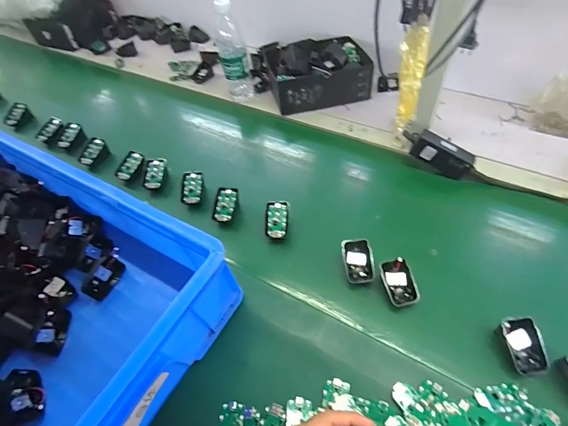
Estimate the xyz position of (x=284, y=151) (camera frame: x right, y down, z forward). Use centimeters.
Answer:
(0.2, -14.0, 75.7)

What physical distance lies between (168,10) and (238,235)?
1252 mm

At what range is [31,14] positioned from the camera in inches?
45.91

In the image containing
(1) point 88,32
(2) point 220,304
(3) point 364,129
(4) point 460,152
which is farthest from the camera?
(1) point 88,32

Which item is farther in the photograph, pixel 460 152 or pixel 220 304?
pixel 460 152

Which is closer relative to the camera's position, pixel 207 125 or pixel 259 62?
pixel 207 125

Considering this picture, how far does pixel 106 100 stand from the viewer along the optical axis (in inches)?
62.90

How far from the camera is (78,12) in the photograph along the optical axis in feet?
3.88

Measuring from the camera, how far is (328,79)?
78.6cm

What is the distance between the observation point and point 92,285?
54.9 cm

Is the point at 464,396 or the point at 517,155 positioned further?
the point at 517,155

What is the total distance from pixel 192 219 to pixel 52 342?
297mm

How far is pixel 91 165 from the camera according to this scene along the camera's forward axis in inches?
31.01

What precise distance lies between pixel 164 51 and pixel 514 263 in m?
1.26

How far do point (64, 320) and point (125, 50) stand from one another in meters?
0.99

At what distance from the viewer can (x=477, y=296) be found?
26.89 inches

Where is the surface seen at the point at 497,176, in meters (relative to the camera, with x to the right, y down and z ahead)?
(0.409, -0.070, 0.616)

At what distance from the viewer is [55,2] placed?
1185 millimetres

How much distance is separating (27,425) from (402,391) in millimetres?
499

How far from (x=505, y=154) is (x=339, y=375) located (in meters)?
0.54

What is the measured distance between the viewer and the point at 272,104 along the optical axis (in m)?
0.93

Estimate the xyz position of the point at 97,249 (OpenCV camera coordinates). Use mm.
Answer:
(-335, 66, 609)

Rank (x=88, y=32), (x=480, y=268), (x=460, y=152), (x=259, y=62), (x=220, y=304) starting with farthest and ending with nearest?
1. (x=88, y=32)
2. (x=259, y=62)
3. (x=480, y=268)
4. (x=460, y=152)
5. (x=220, y=304)
